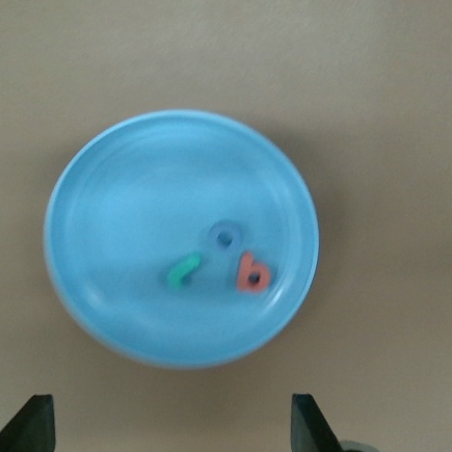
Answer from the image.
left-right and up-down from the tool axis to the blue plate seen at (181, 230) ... 0.4 cm to the left / 6.5 cm up
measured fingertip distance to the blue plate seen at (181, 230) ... 16.1 cm
